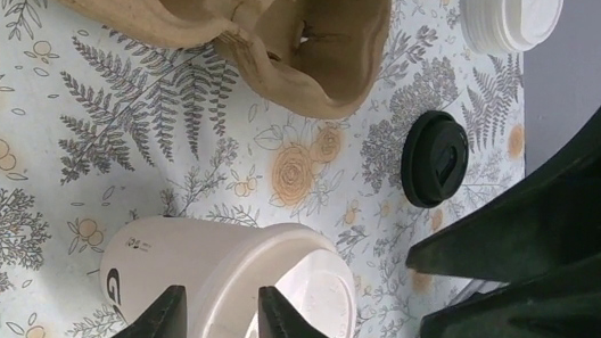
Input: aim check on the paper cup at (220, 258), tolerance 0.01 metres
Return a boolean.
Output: false
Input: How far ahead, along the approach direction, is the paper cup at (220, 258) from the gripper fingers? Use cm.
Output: 2.8 centimetres
